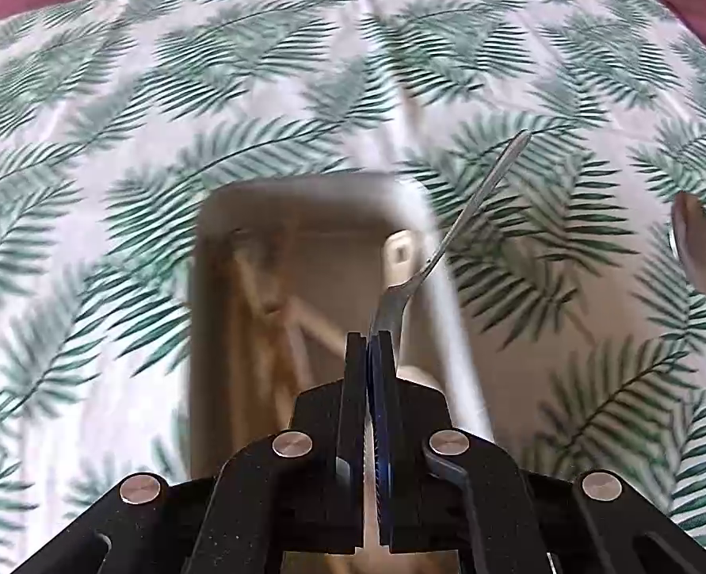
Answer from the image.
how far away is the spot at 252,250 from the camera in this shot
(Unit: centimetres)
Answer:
28.4
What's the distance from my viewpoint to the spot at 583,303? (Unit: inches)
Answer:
11.2
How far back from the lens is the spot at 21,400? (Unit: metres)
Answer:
0.234
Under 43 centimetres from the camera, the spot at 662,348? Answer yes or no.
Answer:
yes
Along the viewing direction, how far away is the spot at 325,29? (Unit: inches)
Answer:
17.0
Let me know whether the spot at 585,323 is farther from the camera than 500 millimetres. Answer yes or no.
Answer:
no
